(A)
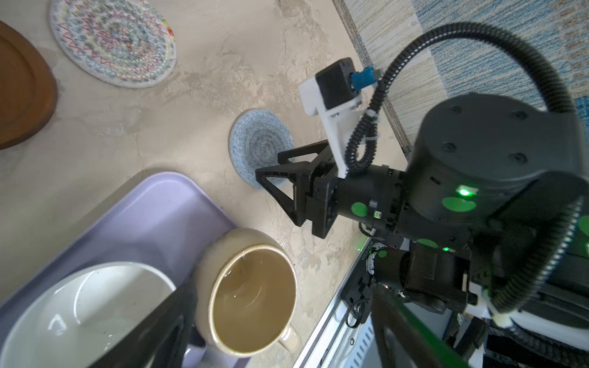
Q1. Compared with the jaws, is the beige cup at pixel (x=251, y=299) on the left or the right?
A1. left

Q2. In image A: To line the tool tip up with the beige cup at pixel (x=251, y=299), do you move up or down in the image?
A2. down

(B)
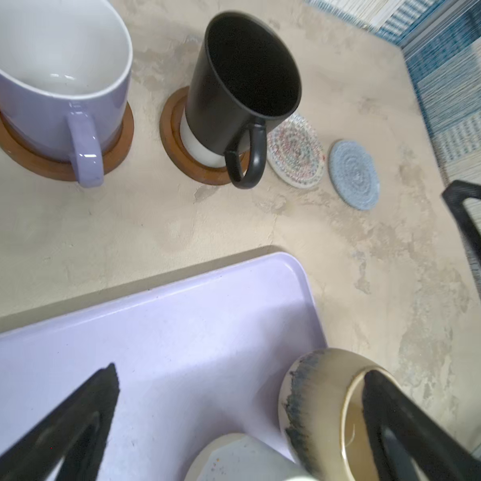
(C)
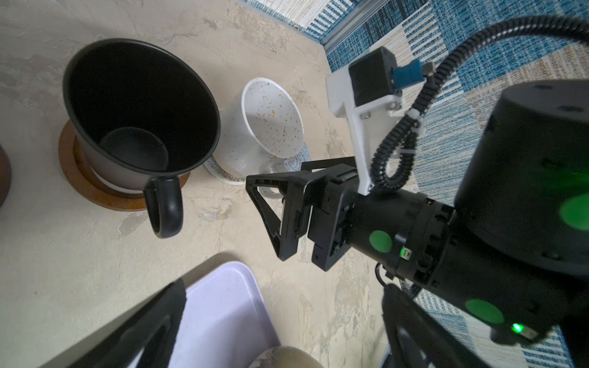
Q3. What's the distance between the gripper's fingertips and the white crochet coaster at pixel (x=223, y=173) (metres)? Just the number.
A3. 0.202

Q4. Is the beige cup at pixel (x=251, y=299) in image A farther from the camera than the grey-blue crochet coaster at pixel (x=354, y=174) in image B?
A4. No

